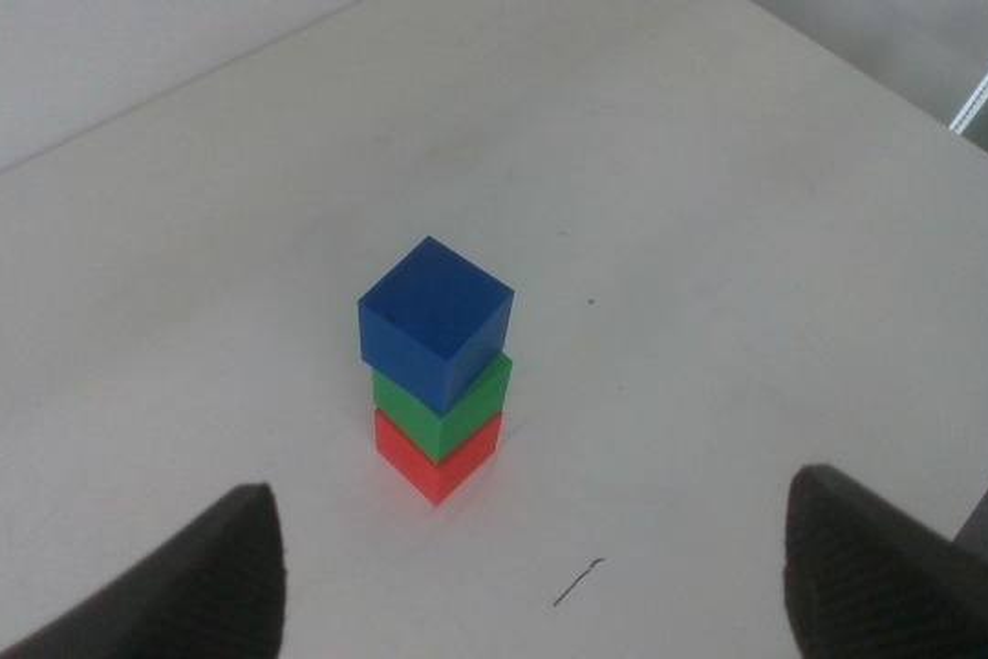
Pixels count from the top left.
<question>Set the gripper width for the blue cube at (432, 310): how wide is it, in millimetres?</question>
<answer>64 millimetres.</answer>
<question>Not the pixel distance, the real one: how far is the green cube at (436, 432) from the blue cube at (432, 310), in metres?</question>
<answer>0.074 metres.</answer>
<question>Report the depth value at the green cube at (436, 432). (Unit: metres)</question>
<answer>0.404 metres.</answer>
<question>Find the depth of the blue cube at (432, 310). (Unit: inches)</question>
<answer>14.1 inches.</answer>
